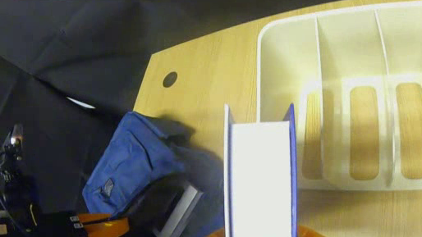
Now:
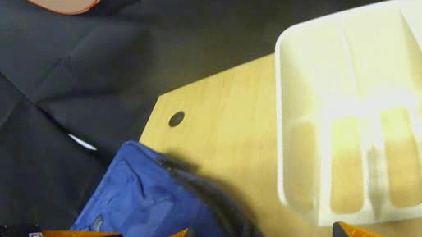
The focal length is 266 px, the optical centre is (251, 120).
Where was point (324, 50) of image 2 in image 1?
[303, 42]
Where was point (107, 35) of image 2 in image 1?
[99, 8]
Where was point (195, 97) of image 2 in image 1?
[187, 58]
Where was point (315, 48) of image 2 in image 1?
[294, 39]
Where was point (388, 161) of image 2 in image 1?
[352, 136]
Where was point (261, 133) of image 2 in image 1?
[248, 100]
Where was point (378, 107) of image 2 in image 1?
[350, 87]
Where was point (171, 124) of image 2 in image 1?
[164, 84]
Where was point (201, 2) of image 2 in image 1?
out of view
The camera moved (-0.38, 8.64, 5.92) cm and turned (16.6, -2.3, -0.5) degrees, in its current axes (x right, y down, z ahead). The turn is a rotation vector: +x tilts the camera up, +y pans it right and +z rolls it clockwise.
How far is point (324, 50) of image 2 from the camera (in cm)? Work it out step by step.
In image 1: (303, 42)
Lens distortion: too large to triangulate
Estimated depth ≈ 32.8 cm
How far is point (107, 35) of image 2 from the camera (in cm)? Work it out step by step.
In image 1: (99, 8)
Lens distortion: too large to triangulate
Estimated depth ≈ 54.1 cm
